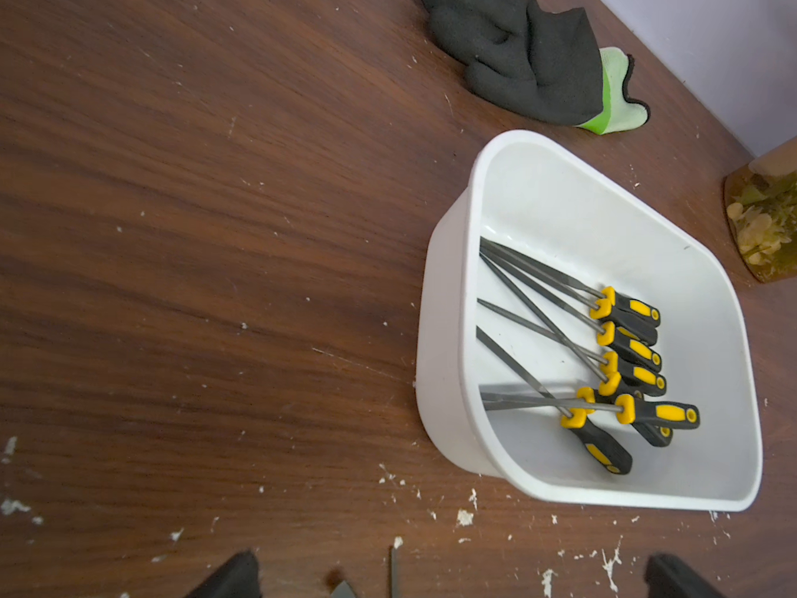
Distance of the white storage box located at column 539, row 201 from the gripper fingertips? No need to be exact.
19 cm

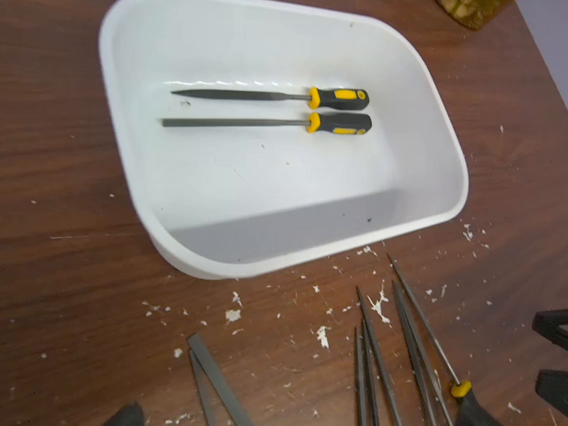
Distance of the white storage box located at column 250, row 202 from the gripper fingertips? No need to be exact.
17 cm

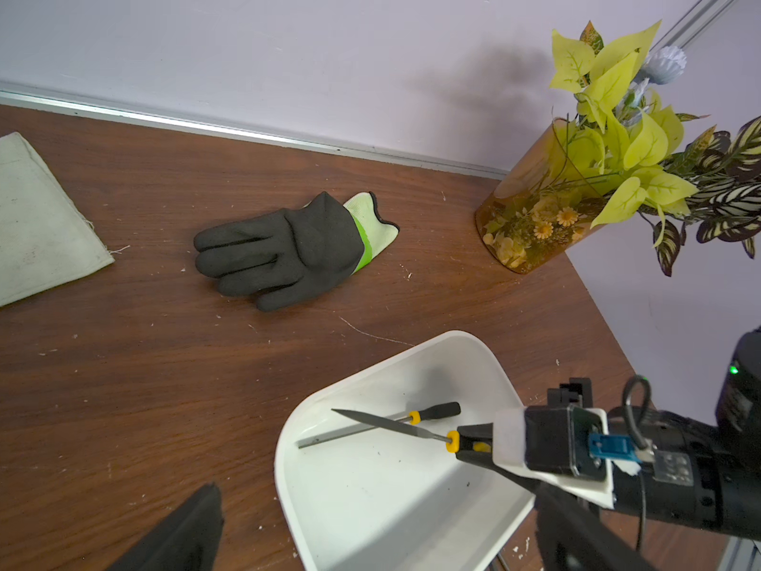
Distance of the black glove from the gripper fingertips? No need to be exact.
27 cm

